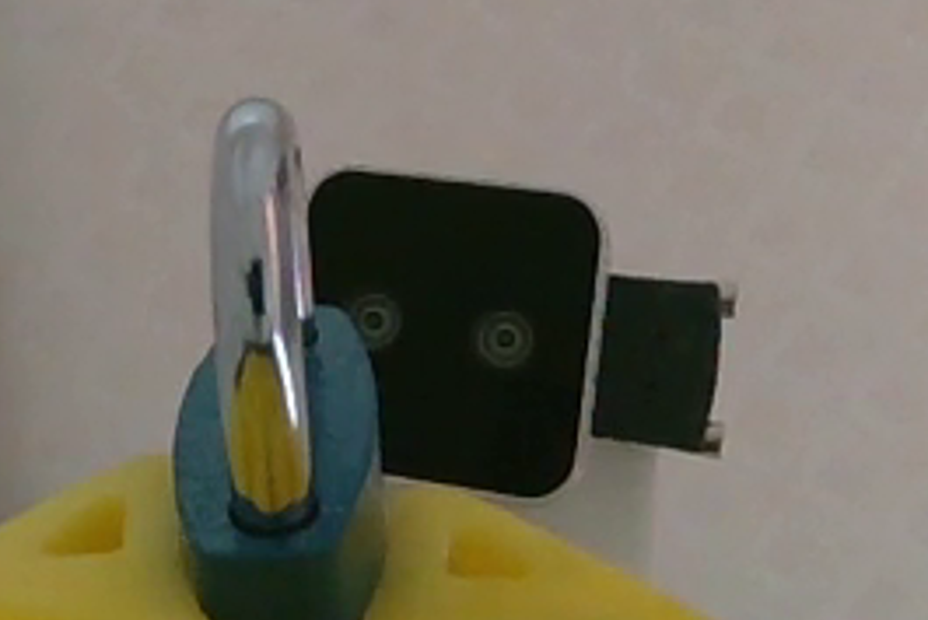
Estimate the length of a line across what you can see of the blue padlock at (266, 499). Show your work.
Physical size ≈ 1.1 cm
Edges: (175, 504), (378, 493)
Apparent size = √((378 − 175)² + (504 − 493)²) = 203 px
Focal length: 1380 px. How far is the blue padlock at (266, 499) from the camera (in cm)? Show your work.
Distance from the camera = focal length × physical size ÷ apparent size = 1380 × 1.1 ÷ 203 = 7.5 cm
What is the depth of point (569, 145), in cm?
78.0
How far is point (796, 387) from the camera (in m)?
0.738
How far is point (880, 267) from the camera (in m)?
0.748
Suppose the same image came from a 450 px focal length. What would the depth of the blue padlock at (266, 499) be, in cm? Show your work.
Distance from the camera = focal length × physical size ÷ apparent size = 450 × 1.1 ÷ 203 = 2.4 cm
